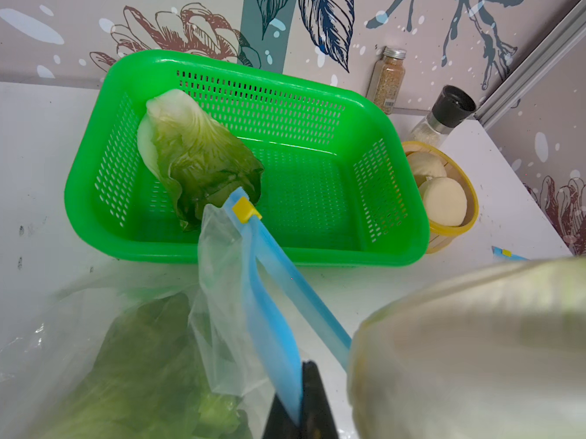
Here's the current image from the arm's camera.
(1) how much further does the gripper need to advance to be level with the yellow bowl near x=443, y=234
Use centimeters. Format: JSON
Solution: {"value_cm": 29.5}
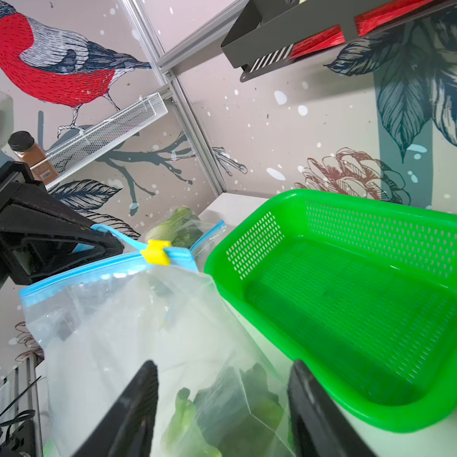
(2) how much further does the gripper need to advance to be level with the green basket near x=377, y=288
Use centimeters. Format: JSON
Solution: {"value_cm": 26.0}
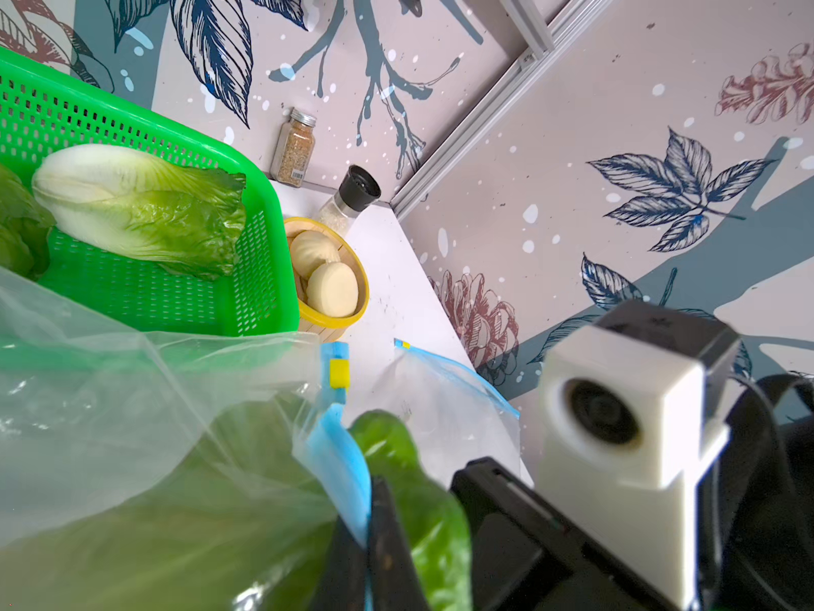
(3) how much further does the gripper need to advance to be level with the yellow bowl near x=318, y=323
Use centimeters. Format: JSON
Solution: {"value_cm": 29.9}
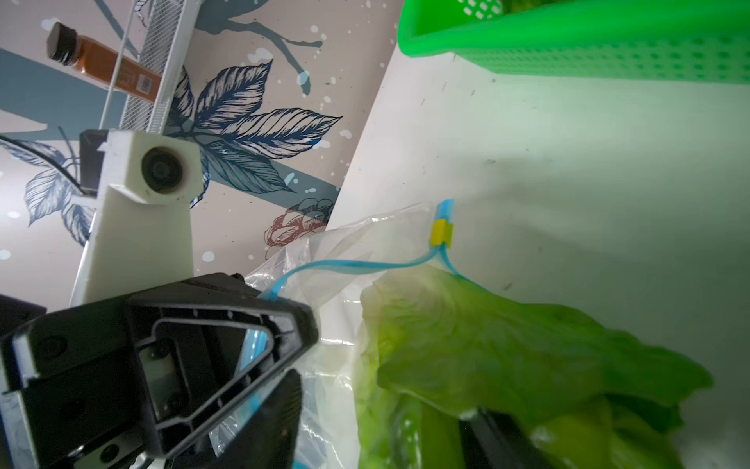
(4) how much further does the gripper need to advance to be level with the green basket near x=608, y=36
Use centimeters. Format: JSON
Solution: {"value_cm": 4.9}
